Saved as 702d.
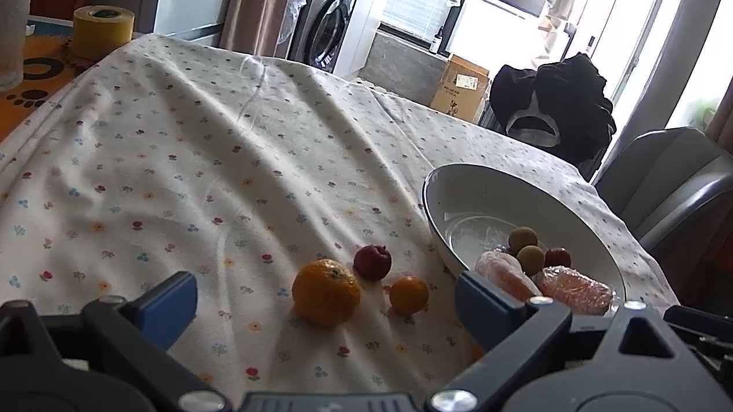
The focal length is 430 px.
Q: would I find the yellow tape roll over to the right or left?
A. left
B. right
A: A
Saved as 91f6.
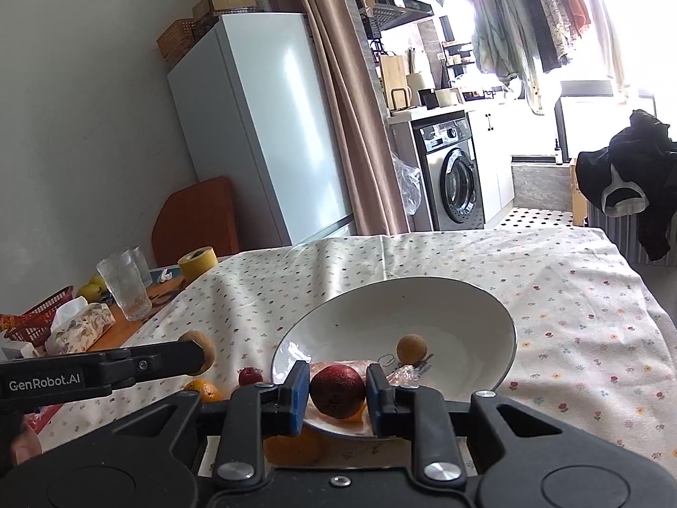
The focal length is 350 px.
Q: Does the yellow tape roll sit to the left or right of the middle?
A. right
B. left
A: B
